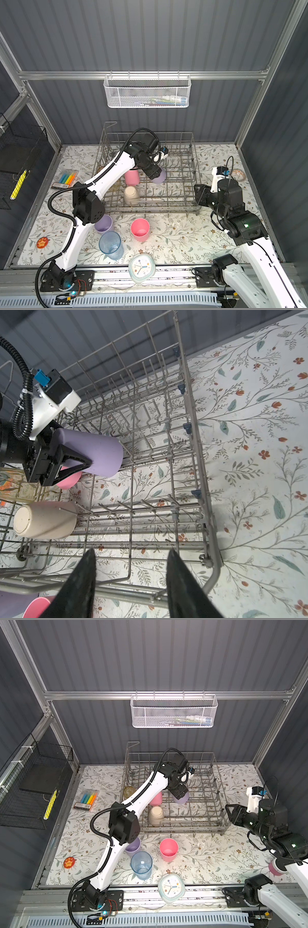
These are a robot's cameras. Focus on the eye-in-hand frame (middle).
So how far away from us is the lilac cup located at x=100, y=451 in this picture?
Approximately 324 millimeters.
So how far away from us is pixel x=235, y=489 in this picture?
Approximately 336 millimeters.
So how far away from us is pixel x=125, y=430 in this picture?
Approximately 494 millimeters.
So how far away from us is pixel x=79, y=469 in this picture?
Approximately 300 millimeters.
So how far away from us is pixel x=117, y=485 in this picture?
Approximately 428 millimeters.
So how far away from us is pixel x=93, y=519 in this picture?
Approximately 412 millimeters.
